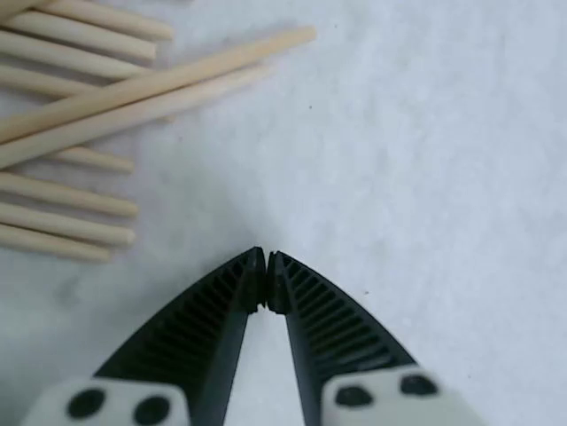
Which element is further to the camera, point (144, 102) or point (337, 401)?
point (144, 102)

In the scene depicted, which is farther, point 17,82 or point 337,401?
point 17,82

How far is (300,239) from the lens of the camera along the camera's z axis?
0.148m

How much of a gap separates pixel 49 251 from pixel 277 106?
0.089 m

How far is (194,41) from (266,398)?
131 mm

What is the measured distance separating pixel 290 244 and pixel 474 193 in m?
0.085

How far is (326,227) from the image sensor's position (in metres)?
0.156

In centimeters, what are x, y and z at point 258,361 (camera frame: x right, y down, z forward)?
(-1.3, 5.7, 15.5)

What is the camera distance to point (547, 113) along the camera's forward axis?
17.7 centimetres

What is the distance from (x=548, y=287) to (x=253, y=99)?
16.0 cm

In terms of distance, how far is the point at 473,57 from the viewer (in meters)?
0.169

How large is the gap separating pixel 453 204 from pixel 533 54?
75 millimetres

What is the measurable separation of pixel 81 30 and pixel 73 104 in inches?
0.84

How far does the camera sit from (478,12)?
169 millimetres

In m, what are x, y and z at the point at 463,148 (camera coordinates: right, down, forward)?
(0.072, -0.027, 0.170)

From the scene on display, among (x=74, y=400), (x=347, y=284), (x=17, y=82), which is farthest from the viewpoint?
(x=347, y=284)

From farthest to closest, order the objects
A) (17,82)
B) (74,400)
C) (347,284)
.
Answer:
(347,284) > (17,82) > (74,400)

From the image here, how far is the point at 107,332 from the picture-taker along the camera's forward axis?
135mm

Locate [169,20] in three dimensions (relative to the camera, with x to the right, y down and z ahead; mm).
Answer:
(-40, -63, 132)

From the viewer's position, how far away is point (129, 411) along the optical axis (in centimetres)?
7.0

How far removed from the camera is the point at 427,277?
0.171 metres

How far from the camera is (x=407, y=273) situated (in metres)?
0.169

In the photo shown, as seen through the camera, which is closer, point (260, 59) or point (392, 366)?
point (392, 366)
